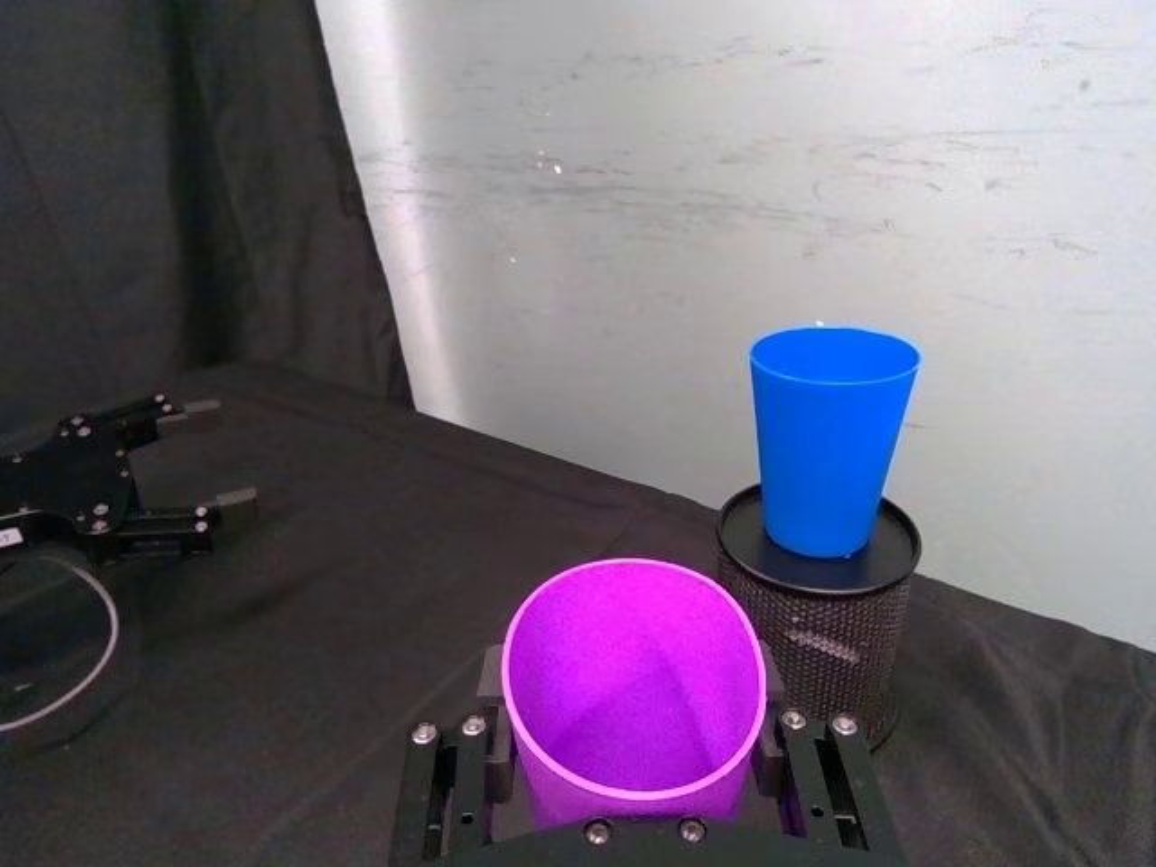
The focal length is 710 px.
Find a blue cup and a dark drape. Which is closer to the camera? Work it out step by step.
Blue cup: pixel (833, 387), depth ≈ 24.9 cm
Dark drape: pixel (186, 226), depth ≈ 78.9 cm
Compare the depths: 24.9 < 78.9
Closer: blue cup
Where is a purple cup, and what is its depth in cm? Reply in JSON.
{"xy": [633, 660], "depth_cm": 16.6}
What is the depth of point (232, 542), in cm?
50.0
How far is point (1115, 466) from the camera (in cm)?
59.5
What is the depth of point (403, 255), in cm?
103.6
